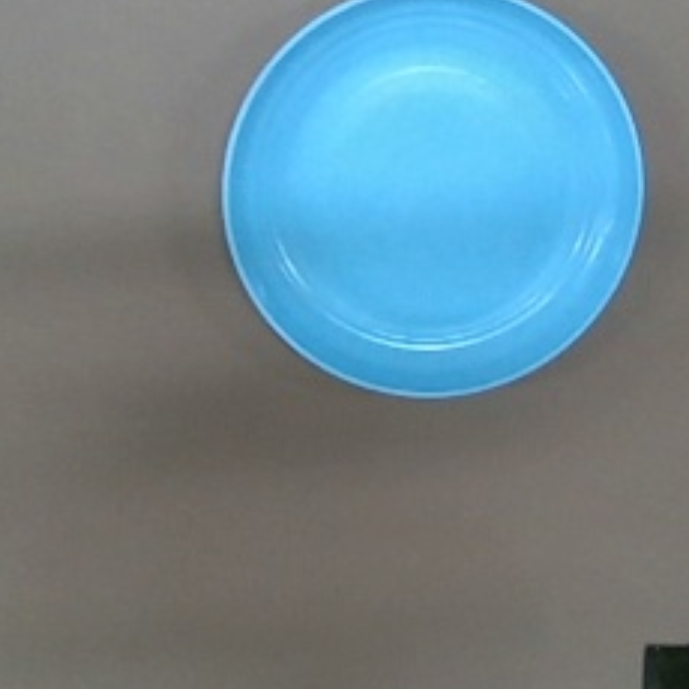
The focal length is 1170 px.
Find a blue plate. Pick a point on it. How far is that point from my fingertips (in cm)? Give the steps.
Where the fingertips would meet: at (304, 670), depth ≈ 16.4 cm
Blue plate: at (432, 190), depth ≈ 56.2 cm
Ahead = object depth − fingertip depth = 56.2 − 16.4 = 39.8 cm
Right of the fingertips ≈ 3.7 cm
Down from the fingertips ≈ -8.2 cm
Straight-line distance = √(ahead² + right² + down²) = √(39.8² + 3.7² + (-8.2)²) = 40.8 cm
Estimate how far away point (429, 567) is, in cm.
60.8
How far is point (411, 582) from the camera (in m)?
0.609
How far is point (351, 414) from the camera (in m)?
0.588
